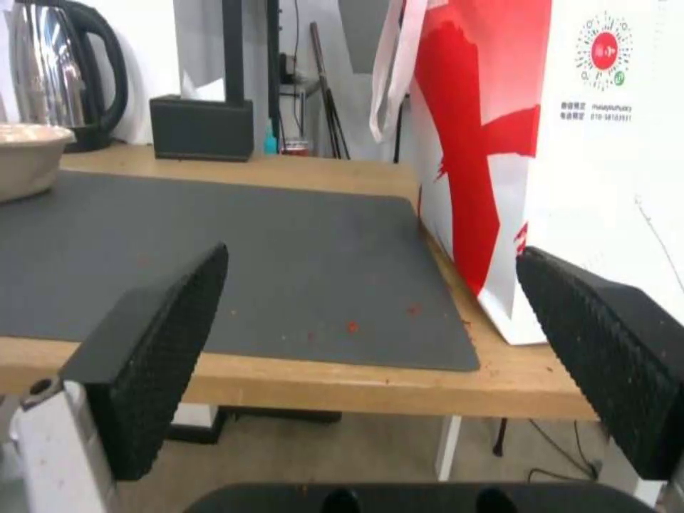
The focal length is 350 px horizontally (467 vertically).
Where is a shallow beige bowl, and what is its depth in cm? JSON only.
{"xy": [25, 161], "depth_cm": 48.6}
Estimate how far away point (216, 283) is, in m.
0.112
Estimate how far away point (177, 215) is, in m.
0.508
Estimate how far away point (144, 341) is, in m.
0.075
